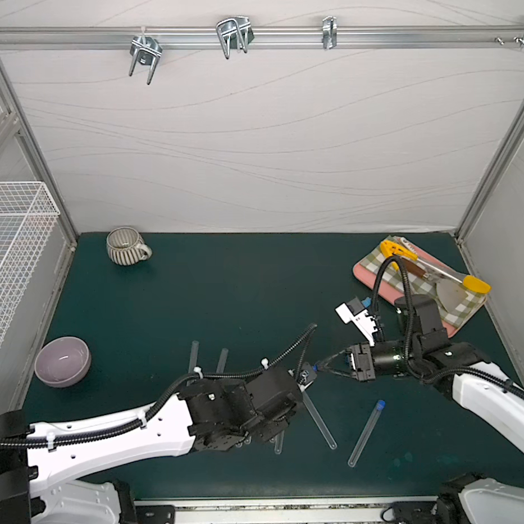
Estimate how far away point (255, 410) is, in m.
0.55
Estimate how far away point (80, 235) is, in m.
1.25
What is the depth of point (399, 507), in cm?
76.9
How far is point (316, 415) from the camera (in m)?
0.88
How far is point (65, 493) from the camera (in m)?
0.53
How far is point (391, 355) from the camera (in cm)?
69.1
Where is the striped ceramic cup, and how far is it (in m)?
(126, 247), 1.105 m
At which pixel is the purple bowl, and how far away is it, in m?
(64, 361), 0.938 m
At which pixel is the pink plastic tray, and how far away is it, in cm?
(433, 257), 116.8 cm
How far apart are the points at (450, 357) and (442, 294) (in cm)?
52.0
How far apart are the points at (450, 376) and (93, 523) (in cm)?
55.5
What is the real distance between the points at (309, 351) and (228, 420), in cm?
18.1
